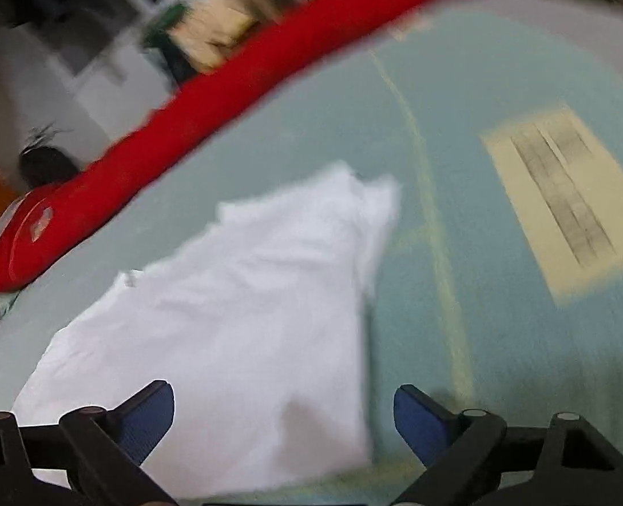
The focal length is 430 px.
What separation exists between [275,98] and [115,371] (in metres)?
0.595

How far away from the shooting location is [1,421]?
0.226 ft

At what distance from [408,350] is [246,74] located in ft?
2.437

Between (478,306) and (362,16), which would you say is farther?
(362,16)

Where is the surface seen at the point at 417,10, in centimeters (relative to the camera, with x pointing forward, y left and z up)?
(71.2, -21.0, 47.4)

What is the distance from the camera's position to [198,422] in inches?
9.74

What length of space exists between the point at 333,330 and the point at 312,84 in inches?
22.66

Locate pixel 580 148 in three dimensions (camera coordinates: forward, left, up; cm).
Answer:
(23.4, -17.7, 7.2)

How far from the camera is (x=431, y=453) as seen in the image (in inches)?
4.05

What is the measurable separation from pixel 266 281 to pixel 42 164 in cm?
212.4

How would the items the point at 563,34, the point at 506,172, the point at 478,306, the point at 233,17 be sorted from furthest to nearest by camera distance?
the point at 233,17 > the point at 563,34 > the point at 506,172 > the point at 478,306

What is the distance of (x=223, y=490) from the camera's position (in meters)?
0.205

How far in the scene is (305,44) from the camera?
0.765 m

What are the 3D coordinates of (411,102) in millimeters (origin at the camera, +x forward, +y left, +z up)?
(423, -106, 160)

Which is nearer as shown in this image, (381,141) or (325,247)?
(325,247)

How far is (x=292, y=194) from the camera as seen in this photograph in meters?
0.374

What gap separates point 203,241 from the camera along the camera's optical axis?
1.380 feet

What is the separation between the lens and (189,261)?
0.408m

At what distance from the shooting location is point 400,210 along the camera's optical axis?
29.6cm

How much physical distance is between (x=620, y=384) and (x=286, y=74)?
2.618ft

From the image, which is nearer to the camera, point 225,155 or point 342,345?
point 342,345

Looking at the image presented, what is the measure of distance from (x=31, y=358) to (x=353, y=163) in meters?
0.592

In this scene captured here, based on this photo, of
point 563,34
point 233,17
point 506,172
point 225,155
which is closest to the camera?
point 506,172
